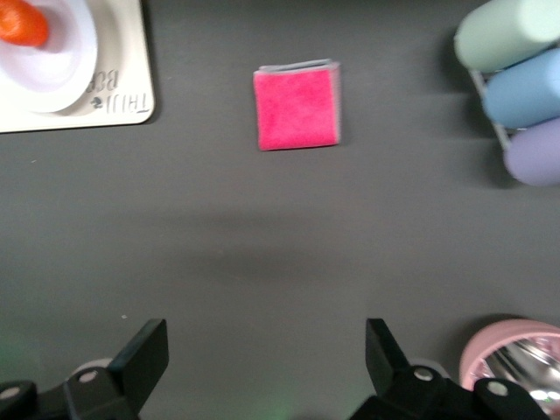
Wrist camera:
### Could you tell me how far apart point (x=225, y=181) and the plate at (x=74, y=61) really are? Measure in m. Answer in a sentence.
Measured point to point, point (x=225, y=181) and the plate at (x=74, y=61) are 0.314 m apart.

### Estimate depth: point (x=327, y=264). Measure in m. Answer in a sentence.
Along the camera's viewing axis, point (x=327, y=264) is 0.571 m out.

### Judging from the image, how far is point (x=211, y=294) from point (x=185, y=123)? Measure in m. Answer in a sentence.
The segment joining point (x=211, y=294) and point (x=185, y=123) has a length of 0.305 m.

